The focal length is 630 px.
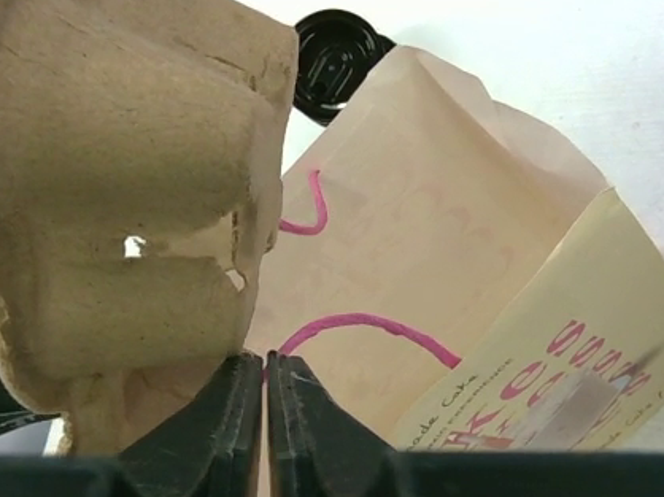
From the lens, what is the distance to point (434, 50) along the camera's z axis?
59.1cm

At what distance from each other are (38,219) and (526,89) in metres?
0.490

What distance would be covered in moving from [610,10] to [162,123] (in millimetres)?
499

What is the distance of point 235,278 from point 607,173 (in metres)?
0.408

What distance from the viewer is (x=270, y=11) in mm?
746

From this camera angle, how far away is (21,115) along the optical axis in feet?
0.306

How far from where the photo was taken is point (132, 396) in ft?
0.428

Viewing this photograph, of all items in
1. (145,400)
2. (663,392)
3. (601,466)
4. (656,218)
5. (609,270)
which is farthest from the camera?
(656,218)

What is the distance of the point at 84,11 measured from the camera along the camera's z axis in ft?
0.336

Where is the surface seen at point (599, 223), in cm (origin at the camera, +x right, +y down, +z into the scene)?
(9.1, -0.9, 22.4)

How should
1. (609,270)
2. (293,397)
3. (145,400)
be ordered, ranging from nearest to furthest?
(293,397) → (145,400) → (609,270)

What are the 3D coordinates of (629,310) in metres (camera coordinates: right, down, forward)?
(0.127, 0.027, 0.280)

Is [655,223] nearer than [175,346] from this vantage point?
No

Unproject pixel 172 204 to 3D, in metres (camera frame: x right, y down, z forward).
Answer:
(-0.028, -0.008, 0.109)

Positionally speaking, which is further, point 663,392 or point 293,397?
point 663,392

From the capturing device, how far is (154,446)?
0.272ft

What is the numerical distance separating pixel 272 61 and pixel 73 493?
11.8 cm

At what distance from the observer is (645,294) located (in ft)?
0.918

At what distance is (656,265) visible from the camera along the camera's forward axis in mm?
269

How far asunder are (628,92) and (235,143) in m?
0.451

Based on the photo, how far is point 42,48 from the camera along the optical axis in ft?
0.313

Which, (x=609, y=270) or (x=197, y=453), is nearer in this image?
(x=197, y=453)

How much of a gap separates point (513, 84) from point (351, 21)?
0.144 m
